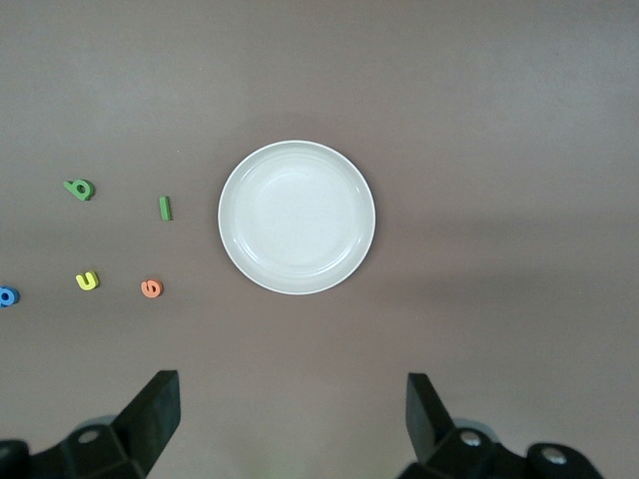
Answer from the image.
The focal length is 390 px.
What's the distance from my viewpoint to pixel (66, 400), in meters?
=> 0.591 meters
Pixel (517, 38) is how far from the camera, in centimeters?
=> 45.9 centimeters
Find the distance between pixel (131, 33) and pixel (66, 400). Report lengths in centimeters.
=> 54.0 centimeters
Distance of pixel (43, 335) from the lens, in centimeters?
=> 56.2 centimeters
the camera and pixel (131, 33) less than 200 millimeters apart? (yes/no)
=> No
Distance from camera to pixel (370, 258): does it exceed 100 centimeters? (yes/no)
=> No
